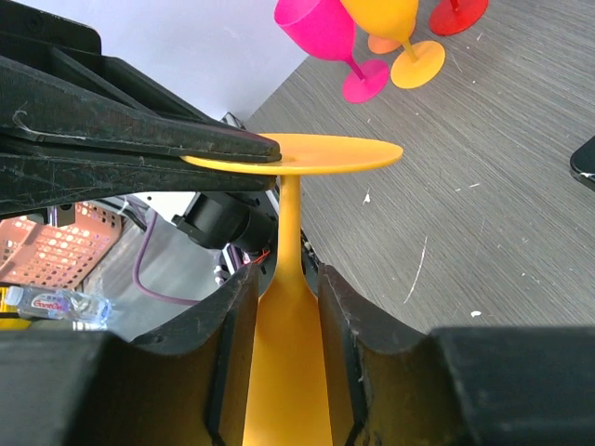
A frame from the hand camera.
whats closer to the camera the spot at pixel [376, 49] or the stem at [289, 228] the stem at [289, 228]
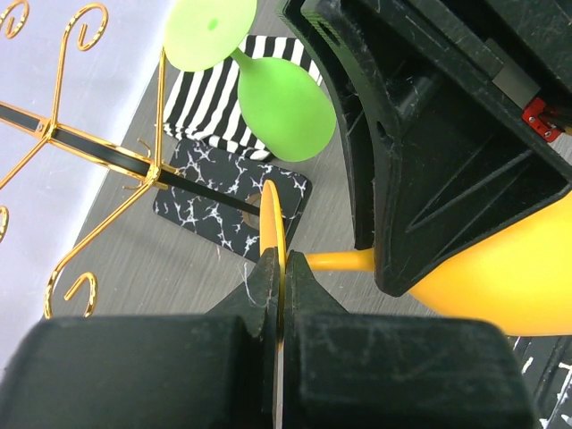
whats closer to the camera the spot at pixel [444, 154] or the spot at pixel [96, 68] the spot at pixel [444, 154]
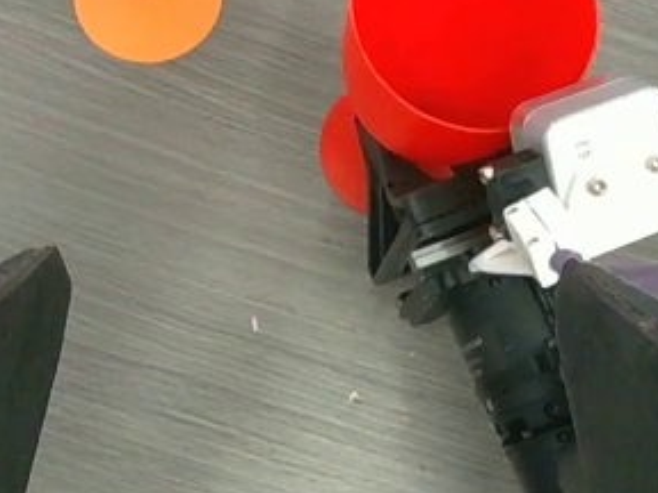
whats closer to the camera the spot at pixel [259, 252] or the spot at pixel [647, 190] the spot at pixel [647, 190]
